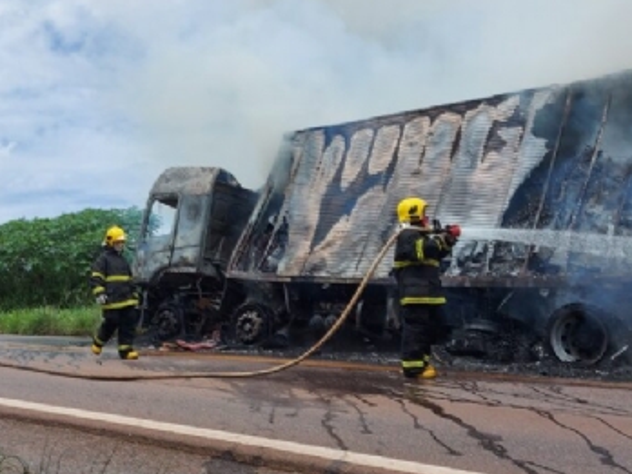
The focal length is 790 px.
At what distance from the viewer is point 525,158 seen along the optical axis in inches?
369

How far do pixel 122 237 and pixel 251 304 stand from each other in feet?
8.21

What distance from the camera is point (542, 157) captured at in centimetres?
925

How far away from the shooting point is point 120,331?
949cm

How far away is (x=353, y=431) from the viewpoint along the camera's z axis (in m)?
4.54

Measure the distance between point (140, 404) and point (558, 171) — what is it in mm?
5676

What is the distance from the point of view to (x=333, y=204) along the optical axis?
11.0 metres

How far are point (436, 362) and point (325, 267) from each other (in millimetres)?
2133

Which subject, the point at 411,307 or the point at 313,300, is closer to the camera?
the point at 411,307

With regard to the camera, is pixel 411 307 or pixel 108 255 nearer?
pixel 411 307

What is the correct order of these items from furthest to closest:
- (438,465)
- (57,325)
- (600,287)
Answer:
(57,325)
(600,287)
(438,465)

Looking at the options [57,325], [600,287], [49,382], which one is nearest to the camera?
[49,382]

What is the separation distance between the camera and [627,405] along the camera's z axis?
5.67m

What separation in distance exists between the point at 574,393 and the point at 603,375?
5.79 ft

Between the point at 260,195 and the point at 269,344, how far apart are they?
233cm

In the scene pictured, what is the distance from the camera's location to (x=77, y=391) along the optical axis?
238 inches

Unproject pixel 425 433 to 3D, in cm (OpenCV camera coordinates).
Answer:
(62, 111, 452)

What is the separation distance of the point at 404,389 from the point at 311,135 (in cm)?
581

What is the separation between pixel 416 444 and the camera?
13.8 feet

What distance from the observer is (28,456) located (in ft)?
12.9

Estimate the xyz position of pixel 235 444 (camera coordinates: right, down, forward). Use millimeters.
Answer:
(-408, 1046, 3952)

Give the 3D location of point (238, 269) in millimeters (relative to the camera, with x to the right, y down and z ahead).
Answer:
(-1149, 486, 11702)
